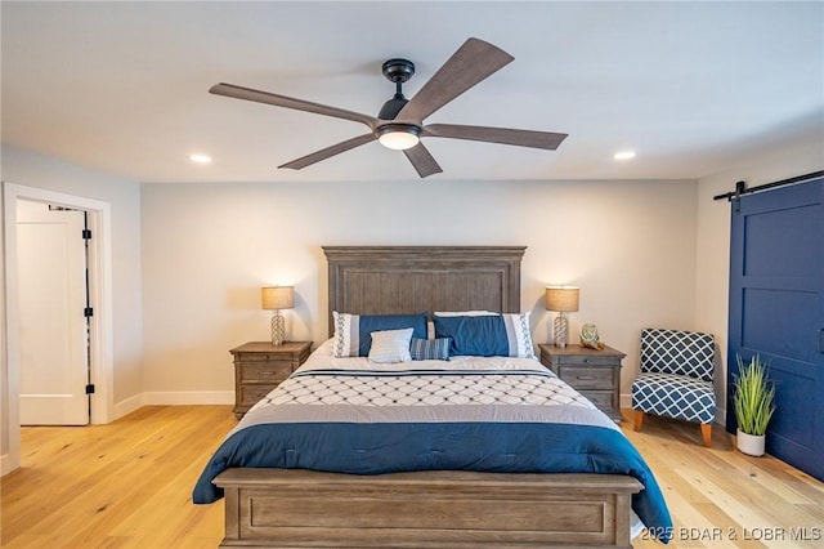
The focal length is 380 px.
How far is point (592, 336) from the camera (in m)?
3.789
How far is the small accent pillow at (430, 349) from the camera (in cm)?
323.0
